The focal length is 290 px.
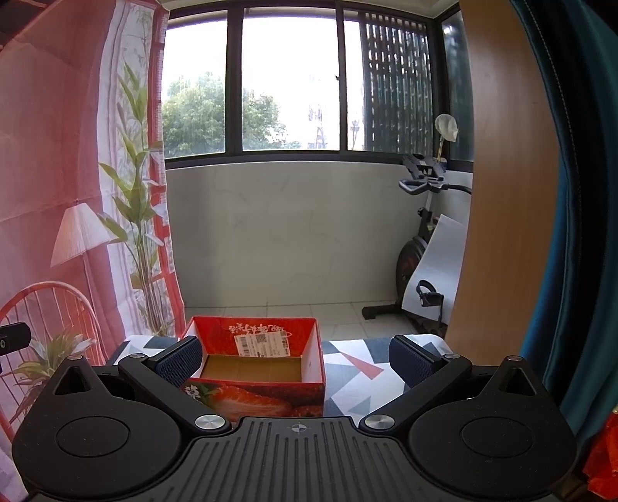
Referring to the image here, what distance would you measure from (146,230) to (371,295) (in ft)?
5.32

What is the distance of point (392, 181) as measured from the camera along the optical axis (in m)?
1.77

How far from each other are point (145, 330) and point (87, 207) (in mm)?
478

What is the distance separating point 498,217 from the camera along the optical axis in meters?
0.53

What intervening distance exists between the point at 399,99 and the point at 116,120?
185.3 cm

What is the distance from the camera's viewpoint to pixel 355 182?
1770 mm

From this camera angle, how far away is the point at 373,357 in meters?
0.72

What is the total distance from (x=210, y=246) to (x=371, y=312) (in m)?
1.16

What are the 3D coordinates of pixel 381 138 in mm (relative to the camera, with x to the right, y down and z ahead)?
(606, -931, 1823)

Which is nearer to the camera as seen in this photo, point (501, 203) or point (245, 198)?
point (501, 203)

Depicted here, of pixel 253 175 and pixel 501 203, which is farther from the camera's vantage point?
pixel 253 175

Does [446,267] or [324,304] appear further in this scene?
[324,304]

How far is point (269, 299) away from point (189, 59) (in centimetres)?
185.5

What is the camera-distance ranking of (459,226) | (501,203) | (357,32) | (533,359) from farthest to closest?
(357,32) > (459,226) > (501,203) > (533,359)

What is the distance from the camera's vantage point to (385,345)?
2.524 feet

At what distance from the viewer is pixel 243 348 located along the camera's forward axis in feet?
2.29

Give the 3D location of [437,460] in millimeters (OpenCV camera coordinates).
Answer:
(27, 37, 41)

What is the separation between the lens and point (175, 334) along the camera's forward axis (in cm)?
108.5

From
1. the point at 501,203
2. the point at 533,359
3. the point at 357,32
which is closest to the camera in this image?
the point at 533,359

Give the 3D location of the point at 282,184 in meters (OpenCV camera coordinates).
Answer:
(-0.086, -0.537, 1.749)

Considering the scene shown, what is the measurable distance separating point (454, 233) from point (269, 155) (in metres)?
1.22

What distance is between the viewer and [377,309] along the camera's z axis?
186.3 centimetres

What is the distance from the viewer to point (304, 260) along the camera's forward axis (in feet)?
6.37
